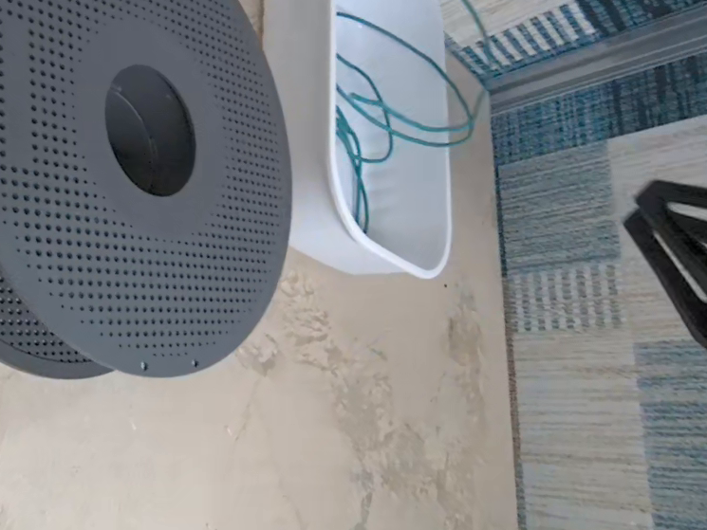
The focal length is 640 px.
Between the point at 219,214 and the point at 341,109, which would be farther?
the point at 341,109

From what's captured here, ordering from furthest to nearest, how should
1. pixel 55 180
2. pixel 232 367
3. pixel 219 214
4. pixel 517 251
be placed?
1. pixel 517 251
2. pixel 232 367
3. pixel 219 214
4. pixel 55 180

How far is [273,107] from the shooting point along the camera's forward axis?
1.137 ft

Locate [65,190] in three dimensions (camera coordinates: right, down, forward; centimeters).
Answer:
(-10.3, -2.7, 21.7)

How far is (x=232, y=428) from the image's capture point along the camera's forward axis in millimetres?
387

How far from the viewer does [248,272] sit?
309 mm

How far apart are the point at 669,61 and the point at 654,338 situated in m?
0.28

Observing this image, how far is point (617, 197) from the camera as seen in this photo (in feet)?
2.81

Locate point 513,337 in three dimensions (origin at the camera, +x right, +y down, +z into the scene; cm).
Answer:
(16.9, 8.0, 87.1)

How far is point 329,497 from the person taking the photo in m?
0.47

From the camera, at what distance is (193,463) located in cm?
35.3

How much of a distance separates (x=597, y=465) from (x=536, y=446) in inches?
2.22

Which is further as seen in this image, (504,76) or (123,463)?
(504,76)

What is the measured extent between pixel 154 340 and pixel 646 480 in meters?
0.66

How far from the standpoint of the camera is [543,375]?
0.85m

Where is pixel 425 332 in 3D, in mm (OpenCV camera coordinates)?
(55, 57, 640)

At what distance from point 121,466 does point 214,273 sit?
0.356ft

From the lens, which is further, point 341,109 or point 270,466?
point 341,109

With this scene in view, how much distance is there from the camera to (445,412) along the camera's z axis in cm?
65.1

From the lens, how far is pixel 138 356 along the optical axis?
0.787ft

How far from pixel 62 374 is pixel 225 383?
12.5 centimetres

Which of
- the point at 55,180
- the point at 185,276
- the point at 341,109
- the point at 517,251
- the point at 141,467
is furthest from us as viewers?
the point at 517,251

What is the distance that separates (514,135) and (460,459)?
42.2 cm
